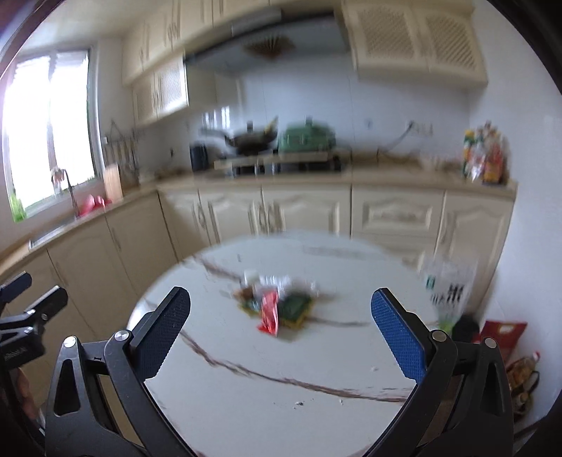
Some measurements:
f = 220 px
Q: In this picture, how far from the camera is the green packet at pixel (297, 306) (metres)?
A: 0.343
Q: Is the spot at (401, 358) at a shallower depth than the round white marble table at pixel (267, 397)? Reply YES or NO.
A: YES.
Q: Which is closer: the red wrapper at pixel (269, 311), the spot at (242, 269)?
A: red wrapper at pixel (269, 311)
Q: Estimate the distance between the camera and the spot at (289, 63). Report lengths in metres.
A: 1.180
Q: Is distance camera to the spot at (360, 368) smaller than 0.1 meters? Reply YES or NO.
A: NO.
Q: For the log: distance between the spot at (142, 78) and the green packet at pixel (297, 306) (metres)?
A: 2.086
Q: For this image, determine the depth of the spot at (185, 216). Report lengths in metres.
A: 1.279
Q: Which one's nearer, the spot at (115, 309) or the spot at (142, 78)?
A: spot at (115, 309)
